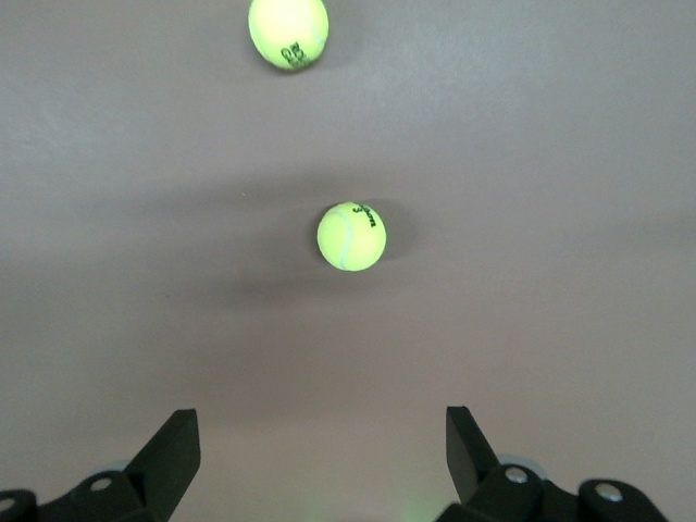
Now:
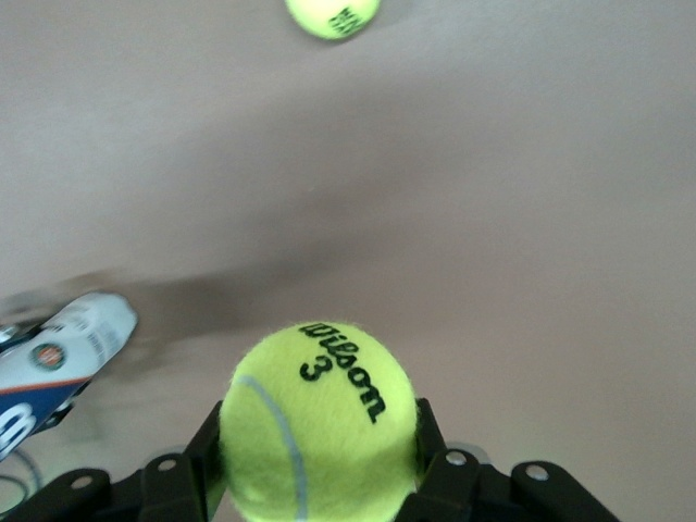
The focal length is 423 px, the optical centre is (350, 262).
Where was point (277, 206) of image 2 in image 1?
[210, 205]
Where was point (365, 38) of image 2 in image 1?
[310, 76]
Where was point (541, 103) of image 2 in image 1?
[442, 154]
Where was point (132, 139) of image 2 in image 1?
[81, 120]
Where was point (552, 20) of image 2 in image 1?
[454, 92]
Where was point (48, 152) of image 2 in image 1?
out of view
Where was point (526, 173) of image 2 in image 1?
[427, 209]
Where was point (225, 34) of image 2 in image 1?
[191, 47]
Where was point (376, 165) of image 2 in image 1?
[304, 183]
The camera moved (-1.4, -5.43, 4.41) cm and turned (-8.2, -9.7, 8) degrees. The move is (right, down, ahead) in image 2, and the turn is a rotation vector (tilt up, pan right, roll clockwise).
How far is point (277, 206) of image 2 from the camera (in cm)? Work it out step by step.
Match in image 1: (210, 205)
Lens distortion: small
With the camera's turn undone = (210, 205) rotated by (8.2, 9.7, -8) degrees = (273, 161)
Parallax in y = 161 - 206 = -45 px
Pixels from centre = 161 - 262 = -101 px
Depth = (focal length * move down - pixels from centre * move ahead) / parallax = (423 * (-5.43) - (-101) * 4.41) / (-45) = (-2296.89 - (-445.41)) / (-45) = -1851.48 / (-45) = 41.1 cm
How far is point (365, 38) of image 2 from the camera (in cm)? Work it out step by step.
Match in image 1: (310, 76)
Lens distortion: small
With the camera's turn undone = (310, 76) rotated by (8.2, 9.7, -8) degrees = (350, 3)
Parallax in y = 3 - 38 = -35 px
Pixels from centre = 3 - 262 = -259 px
Depth = (focal length * move down - pixels from centre * move ahead) / parallax = (423 * (-5.43) - (-259) * 4.41) / (-35) = (-2296.89 - (-1142.19)) / (-35) = -1154.7 / (-35) = 33.0 cm
